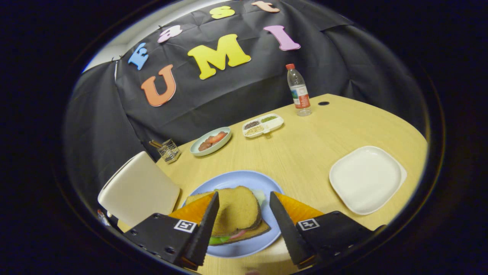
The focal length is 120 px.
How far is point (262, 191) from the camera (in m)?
0.183
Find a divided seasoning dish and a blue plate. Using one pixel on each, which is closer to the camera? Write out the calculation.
Divided seasoning dish: pixel (268, 122), depth ≈ 47.2 cm
Blue plate: pixel (253, 180), depth ≈ 22.5 cm
Depths: 22.5 < 47.2
Answer: blue plate
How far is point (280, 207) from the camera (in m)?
0.102
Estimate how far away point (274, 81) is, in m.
0.680
